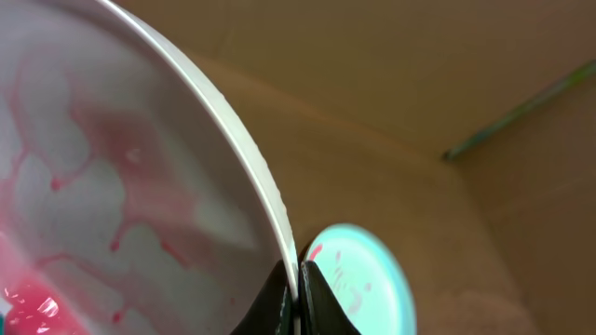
The offset in depth of pixel (364, 221) relative to pixel (53, 126) is 15.7 inches.
Measured from the camera, the farther of pixel (467, 268) and pixel (497, 156) is pixel (497, 156).
Pixel (439, 221) has a depth from the camera of 25.7 inches.
A straight line from pixel (439, 221) to pixel (364, 221) would be 9.5 inches long.
In the comparison between pixel (290, 106) and pixel (94, 274), the closer to the camera is pixel (94, 274).
